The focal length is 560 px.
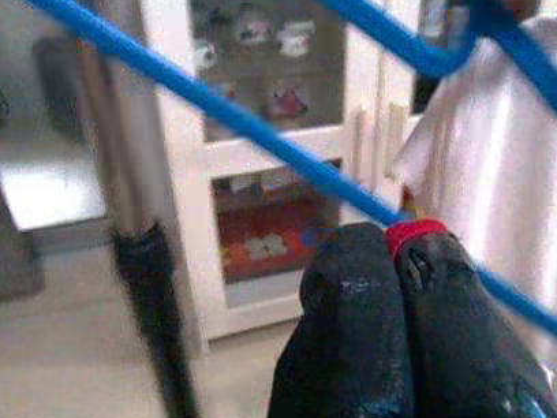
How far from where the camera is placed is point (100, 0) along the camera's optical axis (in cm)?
23.8

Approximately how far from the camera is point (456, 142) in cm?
47.3

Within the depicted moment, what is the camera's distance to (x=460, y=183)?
0.481 metres

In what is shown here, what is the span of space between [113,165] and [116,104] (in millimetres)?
34

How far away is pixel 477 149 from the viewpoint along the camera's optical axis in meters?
0.465

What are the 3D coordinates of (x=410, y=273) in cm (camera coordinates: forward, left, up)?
(7.6, -1.8, -0.9)

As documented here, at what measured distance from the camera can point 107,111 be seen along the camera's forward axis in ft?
0.893

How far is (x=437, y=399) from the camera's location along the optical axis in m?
0.059

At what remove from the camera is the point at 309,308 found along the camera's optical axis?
71mm

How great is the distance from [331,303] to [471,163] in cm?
43.8

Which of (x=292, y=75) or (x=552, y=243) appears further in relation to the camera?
(x=292, y=75)

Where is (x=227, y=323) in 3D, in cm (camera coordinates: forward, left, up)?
(107.5, 9.5, -21.8)

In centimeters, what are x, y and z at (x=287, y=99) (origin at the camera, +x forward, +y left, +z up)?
(98.0, -1.6, 19.1)

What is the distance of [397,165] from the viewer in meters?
0.555

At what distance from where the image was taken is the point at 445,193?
0.495m

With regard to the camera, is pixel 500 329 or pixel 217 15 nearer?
pixel 500 329

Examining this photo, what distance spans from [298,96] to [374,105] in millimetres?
135

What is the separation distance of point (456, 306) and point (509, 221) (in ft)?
1.447

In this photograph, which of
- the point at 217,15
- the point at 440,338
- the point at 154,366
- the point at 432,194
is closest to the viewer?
the point at 440,338

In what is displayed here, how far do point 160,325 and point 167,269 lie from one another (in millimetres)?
43

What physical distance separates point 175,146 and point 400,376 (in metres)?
0.841

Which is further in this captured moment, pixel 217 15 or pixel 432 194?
pixel 217 15

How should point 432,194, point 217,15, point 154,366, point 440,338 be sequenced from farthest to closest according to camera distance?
point 217,15, point 432,194, point 154,366, point 440,338
